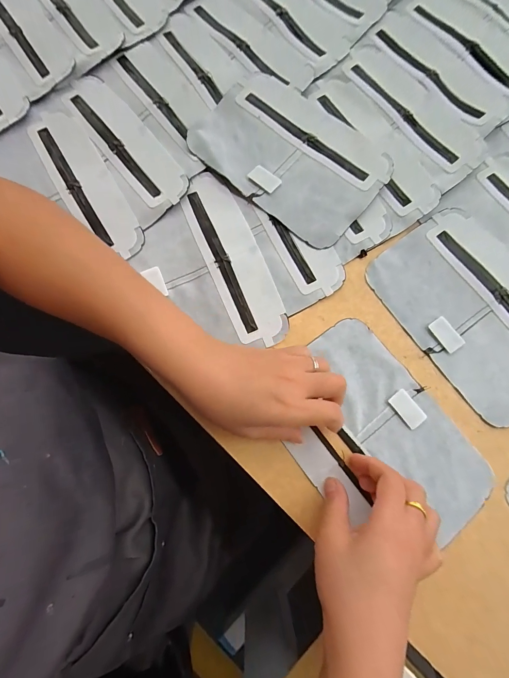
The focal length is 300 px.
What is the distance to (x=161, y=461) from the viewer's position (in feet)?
1.25

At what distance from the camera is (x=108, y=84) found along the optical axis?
33.2cm

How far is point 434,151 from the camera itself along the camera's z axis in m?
0.32

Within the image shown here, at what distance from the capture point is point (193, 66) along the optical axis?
1.091ft

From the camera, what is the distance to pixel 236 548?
48.1 centimetres

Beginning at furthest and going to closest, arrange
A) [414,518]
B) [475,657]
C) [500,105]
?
1. [500,105]
2. [475,657]
3. [414,518]

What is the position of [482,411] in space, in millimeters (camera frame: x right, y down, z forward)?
(205, 66, 274)

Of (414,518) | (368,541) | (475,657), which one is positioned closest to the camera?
(368,541)

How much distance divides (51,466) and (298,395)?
177 millimetres

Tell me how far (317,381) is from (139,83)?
370 millimetres

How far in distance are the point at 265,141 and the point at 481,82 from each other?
0.801 feet

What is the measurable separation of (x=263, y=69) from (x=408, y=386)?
14.77 inches

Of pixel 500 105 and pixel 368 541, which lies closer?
pixel 368 541

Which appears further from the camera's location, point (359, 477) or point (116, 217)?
point (116, 217)

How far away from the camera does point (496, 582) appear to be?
0.813 feet

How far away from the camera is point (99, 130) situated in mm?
320

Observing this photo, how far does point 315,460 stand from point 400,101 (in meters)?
0.39

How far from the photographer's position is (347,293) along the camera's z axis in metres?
0.30

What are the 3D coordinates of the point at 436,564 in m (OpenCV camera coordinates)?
(0.133, 0.165, 0.223)

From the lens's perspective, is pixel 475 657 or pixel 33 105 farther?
pixel 33 105

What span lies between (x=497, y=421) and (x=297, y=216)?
262mm

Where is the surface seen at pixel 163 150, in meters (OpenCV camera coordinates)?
(-0.095, -0.198, 0.318)

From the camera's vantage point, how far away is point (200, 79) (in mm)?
332
